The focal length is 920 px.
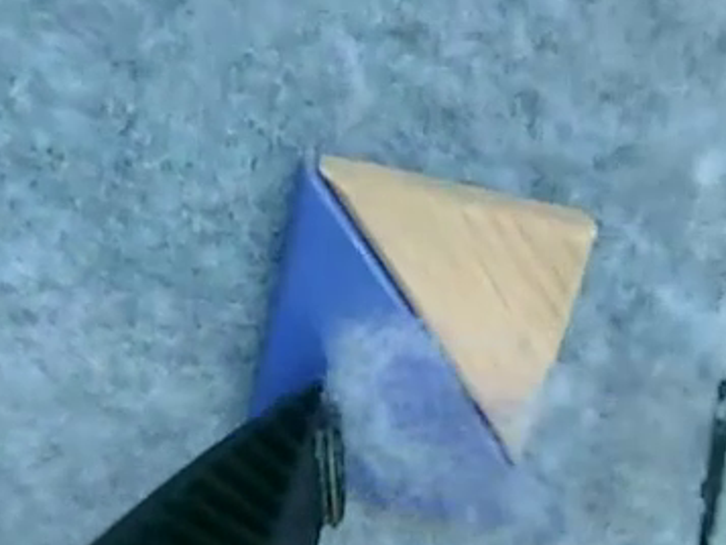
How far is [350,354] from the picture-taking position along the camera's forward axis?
120mm

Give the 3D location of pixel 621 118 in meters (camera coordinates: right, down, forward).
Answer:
(0.032, -0.019, 0.112)

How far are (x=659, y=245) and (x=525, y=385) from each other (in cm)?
2.5

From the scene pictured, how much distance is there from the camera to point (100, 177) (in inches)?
4.63

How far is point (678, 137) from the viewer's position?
0.371 feet

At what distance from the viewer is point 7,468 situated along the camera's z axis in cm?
13.4

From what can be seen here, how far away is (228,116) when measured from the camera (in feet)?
0.375

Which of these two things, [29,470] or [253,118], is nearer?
[253,118]

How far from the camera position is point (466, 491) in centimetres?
13.3

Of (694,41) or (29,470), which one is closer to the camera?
(694,41)

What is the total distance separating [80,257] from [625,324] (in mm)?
73

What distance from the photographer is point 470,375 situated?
12.0cm

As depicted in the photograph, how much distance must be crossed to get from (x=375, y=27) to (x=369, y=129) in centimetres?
1.2

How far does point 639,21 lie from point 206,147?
0.055 meters

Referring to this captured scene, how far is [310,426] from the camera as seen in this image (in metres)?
0.118

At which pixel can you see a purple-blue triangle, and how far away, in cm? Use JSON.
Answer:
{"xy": [348, 304], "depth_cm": 11.6}

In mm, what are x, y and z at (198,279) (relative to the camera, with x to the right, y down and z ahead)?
(-22, 1, 123)
